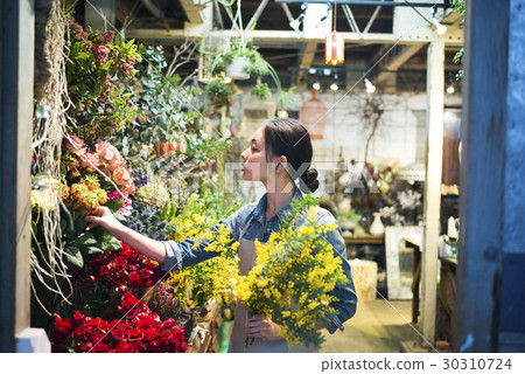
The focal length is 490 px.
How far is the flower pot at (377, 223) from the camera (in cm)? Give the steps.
Opposite edges: (376, 212), (376, 235)
Physical span ≈ 31.7 cm
Span in the image = 235 − 212 = 23 px
Depth = focal length × physical span / span in the image = 490 × 31.7 / 23 = 675.3 cm
